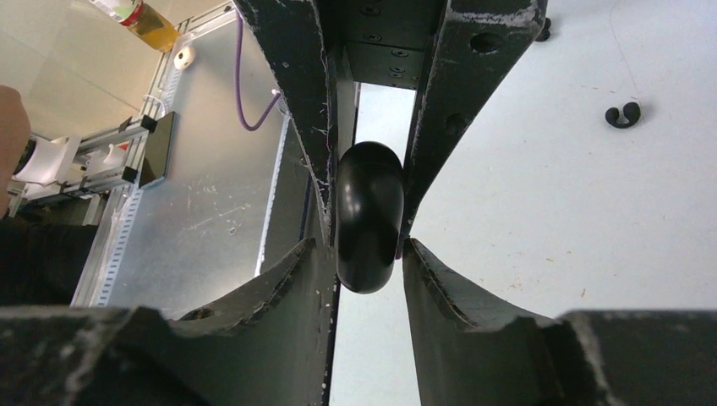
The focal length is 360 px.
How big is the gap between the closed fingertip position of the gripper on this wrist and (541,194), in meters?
0.27

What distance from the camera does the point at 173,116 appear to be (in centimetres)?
73.8

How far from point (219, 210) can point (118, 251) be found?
0.25 meters

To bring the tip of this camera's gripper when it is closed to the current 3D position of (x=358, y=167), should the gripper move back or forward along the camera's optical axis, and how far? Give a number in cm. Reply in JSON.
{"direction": "back", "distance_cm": 2.5}

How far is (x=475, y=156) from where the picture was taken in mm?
399

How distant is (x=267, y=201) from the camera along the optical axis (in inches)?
20.53

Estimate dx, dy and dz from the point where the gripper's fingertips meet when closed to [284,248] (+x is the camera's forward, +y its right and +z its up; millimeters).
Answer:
(325, -100, -40)

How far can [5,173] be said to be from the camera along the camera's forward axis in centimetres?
71.8

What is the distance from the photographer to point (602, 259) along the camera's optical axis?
30.9cm

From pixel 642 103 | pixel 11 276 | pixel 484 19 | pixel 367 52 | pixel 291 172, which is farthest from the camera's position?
pixel 11 276

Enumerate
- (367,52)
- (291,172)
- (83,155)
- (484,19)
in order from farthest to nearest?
(83,155) > (291,172) > (367,52) > (484,19)

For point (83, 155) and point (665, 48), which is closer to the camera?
point (665, 48)

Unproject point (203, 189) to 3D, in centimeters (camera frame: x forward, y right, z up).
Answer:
(60.6, -26.4, 2.5)

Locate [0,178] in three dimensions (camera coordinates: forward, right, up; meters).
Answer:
(0.704, -0.705, 0.052)

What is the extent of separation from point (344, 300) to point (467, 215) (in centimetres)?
16.5

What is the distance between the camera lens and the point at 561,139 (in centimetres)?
36.1

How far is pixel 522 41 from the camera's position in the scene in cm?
8.1

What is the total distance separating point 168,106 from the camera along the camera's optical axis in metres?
0.77

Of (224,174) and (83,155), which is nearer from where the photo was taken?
(224,174)

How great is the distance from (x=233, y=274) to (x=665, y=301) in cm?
46.9

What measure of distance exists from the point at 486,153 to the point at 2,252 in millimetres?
1007

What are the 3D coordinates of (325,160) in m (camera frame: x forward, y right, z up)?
(0.132, -0.013, 0.016)

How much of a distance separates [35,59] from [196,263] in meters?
1.19

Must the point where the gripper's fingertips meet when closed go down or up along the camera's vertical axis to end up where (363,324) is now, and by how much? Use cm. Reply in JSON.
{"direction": "down", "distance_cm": 11.1}

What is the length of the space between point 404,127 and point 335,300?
8.97 inches

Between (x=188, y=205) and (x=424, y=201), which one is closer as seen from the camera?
(x=424, y=201)

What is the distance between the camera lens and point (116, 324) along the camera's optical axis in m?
0.03
